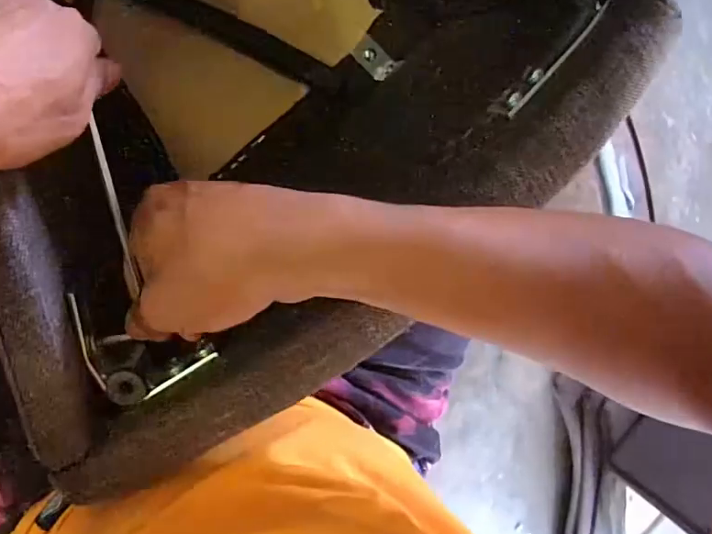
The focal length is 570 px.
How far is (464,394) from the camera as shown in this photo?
46.68 inches

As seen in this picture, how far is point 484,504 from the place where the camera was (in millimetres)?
1294

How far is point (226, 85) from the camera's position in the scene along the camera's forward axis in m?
0.564

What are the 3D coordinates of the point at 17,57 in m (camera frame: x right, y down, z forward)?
(-0.116, -0.079, 0.167)

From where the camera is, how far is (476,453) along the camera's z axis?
4.033 feet

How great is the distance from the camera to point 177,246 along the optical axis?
226 millimetres

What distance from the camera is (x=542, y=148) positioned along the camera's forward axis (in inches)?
10.00

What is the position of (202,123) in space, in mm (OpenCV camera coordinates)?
(-157, -153, 570)

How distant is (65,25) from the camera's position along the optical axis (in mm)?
195

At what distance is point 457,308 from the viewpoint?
0.676ft

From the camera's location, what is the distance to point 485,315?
206 millimetres

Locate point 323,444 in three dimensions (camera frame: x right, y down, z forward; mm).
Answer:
(-16, 107, 333)
